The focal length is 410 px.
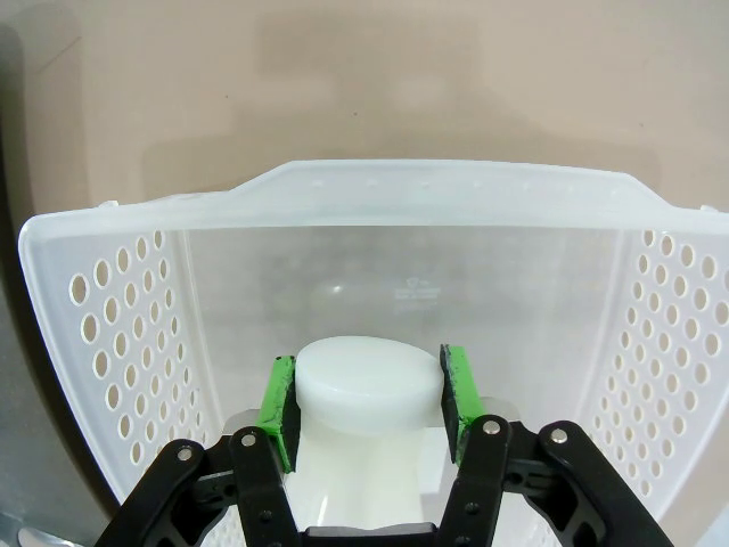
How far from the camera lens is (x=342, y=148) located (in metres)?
0.14

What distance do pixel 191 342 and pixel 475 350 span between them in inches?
4.82

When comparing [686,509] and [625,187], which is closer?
[625,187]

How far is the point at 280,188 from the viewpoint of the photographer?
7.3 cm

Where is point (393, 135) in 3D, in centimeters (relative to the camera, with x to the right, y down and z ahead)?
(1.0, -5.3, 14.1)

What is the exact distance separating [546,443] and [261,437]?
0.240ft

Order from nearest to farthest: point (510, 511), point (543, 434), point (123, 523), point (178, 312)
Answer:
1. point (123, 523)
2. point (543, 434)
3. point (178, 312)
4. point (510, 511)

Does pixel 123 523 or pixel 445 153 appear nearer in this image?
pixel 123 523

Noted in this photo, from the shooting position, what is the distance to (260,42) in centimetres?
12.6

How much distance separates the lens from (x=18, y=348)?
6.62 inches

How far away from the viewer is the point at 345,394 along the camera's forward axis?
130mm

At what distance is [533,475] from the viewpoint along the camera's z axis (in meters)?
0.09

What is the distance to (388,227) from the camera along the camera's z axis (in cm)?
15.3

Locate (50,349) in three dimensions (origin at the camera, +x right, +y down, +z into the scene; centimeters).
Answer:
(-8.3, 1.8, 8.6)

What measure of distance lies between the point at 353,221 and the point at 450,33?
9.7 centimetres

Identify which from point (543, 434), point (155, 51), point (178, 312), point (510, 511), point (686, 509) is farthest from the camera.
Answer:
point (686, 509)

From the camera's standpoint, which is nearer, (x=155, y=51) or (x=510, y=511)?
(x=155, y=51)

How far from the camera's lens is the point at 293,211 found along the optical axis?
75mm

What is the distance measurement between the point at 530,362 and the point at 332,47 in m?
0.16

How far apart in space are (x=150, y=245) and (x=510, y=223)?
117 mm

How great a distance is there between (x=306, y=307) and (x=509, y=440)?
0.314 ft

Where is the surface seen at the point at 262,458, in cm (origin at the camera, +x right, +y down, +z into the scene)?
(-2.5, 4.3, 9.3)

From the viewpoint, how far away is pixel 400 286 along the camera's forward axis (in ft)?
0.53
